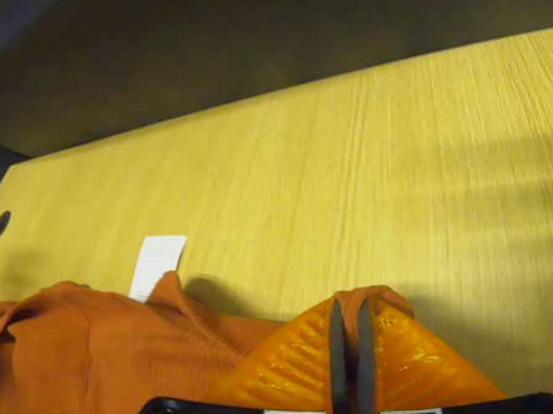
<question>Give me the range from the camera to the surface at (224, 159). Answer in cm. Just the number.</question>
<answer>31.5</answer>
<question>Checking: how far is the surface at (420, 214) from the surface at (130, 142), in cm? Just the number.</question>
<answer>33.5</answer>
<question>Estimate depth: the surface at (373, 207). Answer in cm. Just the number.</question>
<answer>22.4</answer>
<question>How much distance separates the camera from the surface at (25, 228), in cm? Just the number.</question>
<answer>46.3</answer>
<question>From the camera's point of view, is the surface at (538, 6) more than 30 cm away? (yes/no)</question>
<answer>No.</answer>
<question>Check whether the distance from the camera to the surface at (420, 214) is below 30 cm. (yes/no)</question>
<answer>Yes.</answer>
